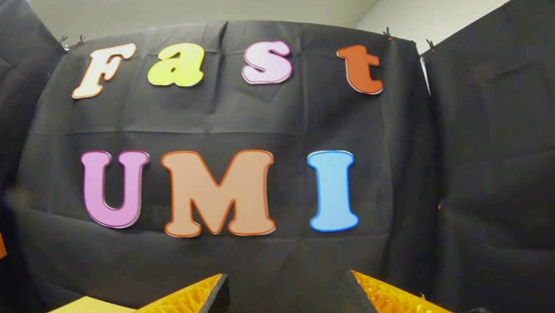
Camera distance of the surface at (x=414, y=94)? 98.3 centimeters.
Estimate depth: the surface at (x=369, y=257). 73.7 centimeters.
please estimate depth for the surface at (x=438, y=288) 74.3 centimeters.
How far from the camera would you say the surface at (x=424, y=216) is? 81.8 centimeters.
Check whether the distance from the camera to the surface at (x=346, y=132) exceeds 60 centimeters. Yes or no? Yes.
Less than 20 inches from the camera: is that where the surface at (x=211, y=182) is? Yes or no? No.
